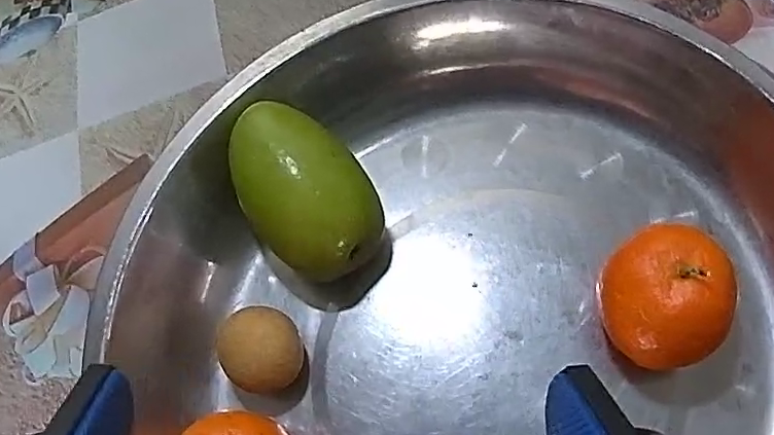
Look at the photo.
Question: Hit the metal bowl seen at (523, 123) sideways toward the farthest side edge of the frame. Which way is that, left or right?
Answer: Left

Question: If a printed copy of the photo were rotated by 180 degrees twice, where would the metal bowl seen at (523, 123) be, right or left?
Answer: Right

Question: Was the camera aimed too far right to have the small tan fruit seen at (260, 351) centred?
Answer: Yes

